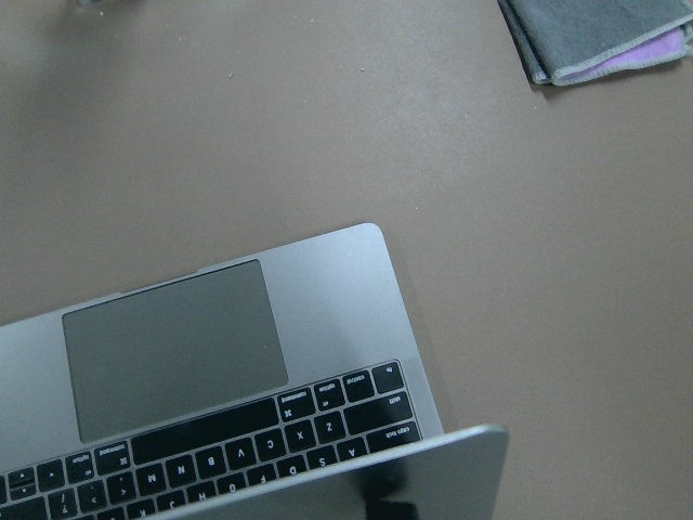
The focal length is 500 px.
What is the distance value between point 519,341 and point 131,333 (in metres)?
0.252

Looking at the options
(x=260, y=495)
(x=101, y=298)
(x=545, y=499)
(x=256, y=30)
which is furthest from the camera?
(x=256, y=30)

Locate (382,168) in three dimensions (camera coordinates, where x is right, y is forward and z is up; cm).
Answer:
(2.5, 35.4, 6.4)

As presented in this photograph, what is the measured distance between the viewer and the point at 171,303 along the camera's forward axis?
330 mm

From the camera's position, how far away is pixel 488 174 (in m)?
0.350

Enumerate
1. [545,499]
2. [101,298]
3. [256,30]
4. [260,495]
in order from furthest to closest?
[256,30] > [101,298] > [545,499] > [260,495]

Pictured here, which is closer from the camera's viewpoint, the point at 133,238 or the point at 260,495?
the point at 260,495

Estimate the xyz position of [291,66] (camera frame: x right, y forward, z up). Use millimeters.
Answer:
(-42, 375, 144)

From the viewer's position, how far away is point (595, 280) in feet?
1.083

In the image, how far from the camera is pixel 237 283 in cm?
33.1

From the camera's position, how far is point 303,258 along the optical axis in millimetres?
333

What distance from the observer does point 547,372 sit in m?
0.318

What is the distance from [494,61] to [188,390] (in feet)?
1.029

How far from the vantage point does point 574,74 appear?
0.351 m

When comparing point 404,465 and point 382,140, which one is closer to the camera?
point 404,465

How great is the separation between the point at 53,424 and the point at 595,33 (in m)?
0.453

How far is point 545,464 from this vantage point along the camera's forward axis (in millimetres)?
307

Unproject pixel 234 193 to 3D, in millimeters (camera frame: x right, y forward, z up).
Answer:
(-80, 355, 46)

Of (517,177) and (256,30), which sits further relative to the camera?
(256,30)

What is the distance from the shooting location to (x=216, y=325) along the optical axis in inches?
12.81

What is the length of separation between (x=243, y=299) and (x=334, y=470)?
0.651 feet

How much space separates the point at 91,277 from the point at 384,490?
0.889ft

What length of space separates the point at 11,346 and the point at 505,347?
0.324 m
